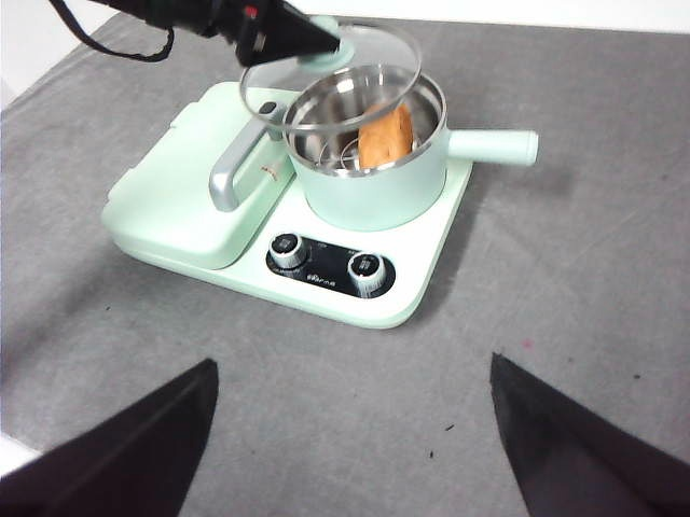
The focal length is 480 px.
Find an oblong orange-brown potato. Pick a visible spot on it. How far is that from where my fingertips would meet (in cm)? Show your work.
Where the fingertips would meet: pixel (357, 373), depth ~ 12.3 cm
Oblong orange-brown potato: pixel (385, 137), depth ~ 45.3 cm
Ahead = object depth - fingertip depth = 45.3 - 12.3 = 33.0 cm
Right of the fingertips ~ 2.9 cm
Down from the fingertips ~ -14.1 cm
Straight-line distance = sqrt(ahead**2 + right**2 + down**2) = sqrt(33.0**2 + 2.9**2 + (-14.1)**2) = 36.0 cm
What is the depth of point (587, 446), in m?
0.080
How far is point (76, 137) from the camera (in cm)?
76.9
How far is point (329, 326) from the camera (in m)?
0.491
